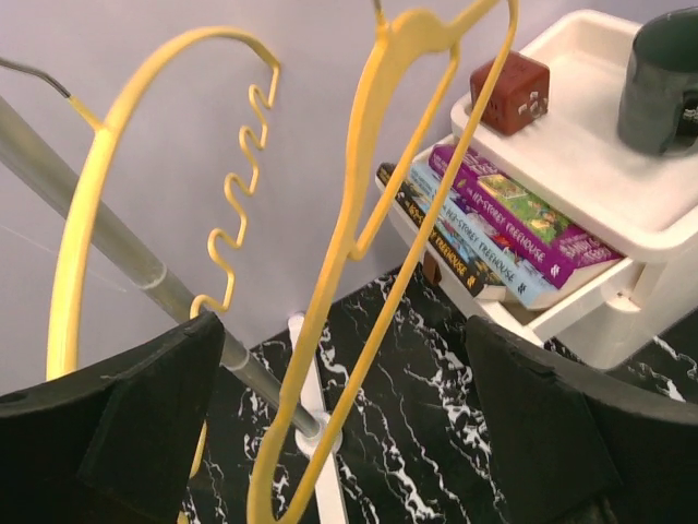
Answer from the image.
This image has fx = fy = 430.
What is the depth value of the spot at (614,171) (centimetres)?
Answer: 38.2 centimetres
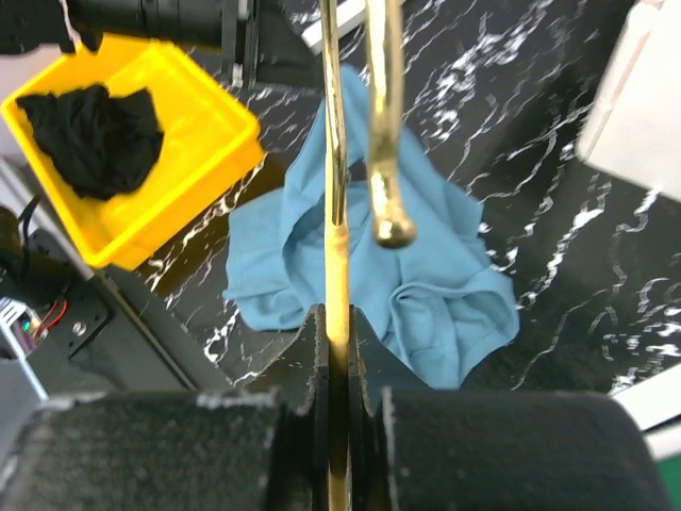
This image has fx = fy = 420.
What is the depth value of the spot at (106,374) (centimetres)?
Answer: 45.6 centimetres
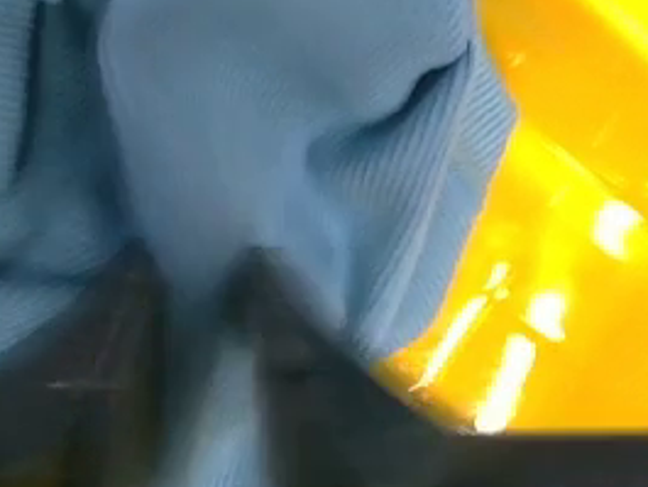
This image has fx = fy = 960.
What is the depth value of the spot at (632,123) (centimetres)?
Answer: 16.6 centimetres
